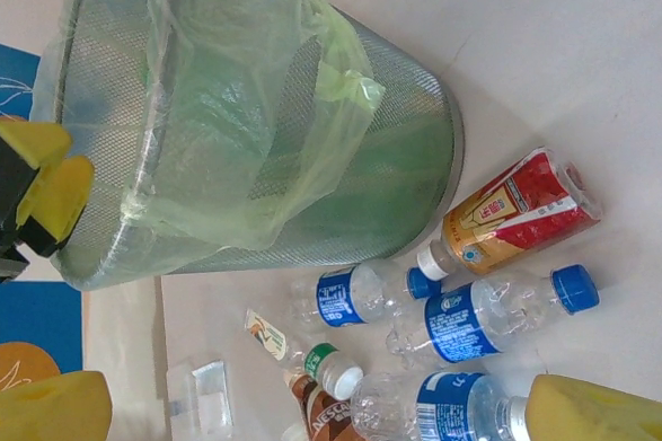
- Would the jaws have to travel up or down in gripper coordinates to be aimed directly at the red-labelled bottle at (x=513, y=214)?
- Down.
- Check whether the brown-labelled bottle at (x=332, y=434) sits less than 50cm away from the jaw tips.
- Yes.
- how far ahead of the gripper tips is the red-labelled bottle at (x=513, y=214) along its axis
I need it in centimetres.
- 20.7cm.
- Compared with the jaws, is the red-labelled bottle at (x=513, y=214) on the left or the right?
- Right.
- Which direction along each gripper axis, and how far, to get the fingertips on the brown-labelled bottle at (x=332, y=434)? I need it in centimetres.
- 1.5cm right / 27.7cm down / 21.5cm forward.
